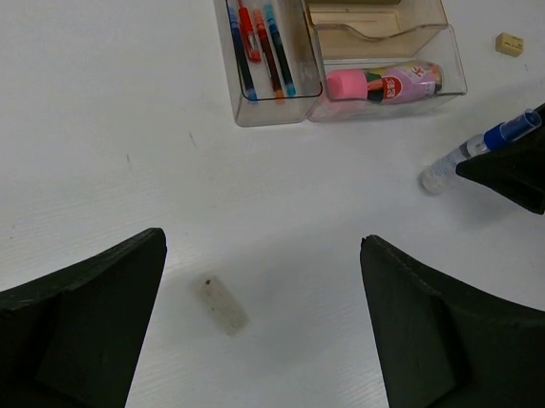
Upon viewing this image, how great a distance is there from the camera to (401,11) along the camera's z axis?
45.8cm

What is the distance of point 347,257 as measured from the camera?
382 millimetres

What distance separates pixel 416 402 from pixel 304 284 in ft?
0.909

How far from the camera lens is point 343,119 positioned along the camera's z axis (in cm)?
41.0

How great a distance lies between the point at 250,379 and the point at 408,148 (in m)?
0.297

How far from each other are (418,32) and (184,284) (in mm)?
355

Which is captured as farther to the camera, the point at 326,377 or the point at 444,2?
the point at 444,2

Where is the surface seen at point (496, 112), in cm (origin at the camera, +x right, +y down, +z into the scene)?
(28.6, -11.7, 46.9)

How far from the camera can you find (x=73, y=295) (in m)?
0.087

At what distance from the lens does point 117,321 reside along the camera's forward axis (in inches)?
4.31

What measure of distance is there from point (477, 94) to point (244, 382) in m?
0.434

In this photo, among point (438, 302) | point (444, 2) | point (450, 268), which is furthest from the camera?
point (444, 2)

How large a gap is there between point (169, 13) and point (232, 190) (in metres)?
0.207

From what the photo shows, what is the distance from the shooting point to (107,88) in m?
0.366

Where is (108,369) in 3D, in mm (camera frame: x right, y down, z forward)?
(-46, 46, 104)

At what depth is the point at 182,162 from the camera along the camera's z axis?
14.43 inches

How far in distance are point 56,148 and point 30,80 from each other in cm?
7.3

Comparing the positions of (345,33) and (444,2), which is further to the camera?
(444,2)

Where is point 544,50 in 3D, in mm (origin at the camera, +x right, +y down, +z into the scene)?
(381, -216, 513)

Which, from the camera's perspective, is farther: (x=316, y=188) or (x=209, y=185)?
(x=316, y=188)

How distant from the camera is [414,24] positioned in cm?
43.7

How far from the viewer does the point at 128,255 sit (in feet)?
0.382

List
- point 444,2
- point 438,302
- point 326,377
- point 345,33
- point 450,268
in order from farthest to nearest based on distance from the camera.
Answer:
point 444,2 → point 450,268 → point 345,33 → point 326,377 → point 438,302
